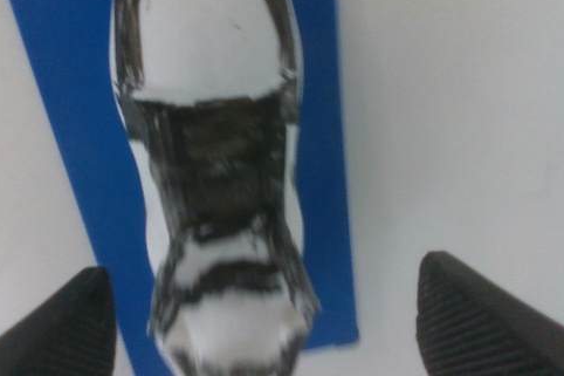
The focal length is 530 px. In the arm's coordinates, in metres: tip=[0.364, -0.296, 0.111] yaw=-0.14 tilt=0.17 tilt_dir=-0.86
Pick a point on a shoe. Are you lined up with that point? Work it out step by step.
Shoe: at (215, 165)
Spot straight below the gripper: (271, 266)
Gap right in the image ≈ -0.011 m
Gap up in the image ≈ 0.023 m
Image right, in the arm's axes = (cos(yaw), sin(yaw)) = (cos(-0.14), sin(-0.14)) = (0.990, -0.140)
Image up, in the arm's axes = (-sin(yaw), cos(yaw)) = (0.140, 0.990)
Move = gap right × image right + gap up × image up = -0.011 × (0.990, -0.140) + 0.023 × (0.140, 0.990) = (-0.008, 0.024) m
New position = tip + move = (0.364, -0.296) + (-0.008, 0.024) = (0.356, -0.272) m
Distance to move = √((-0.008)² + 0.024²) = 0.025 m
Lined up (within 0.02 m)? 0.025 ≥ 0.02, so no
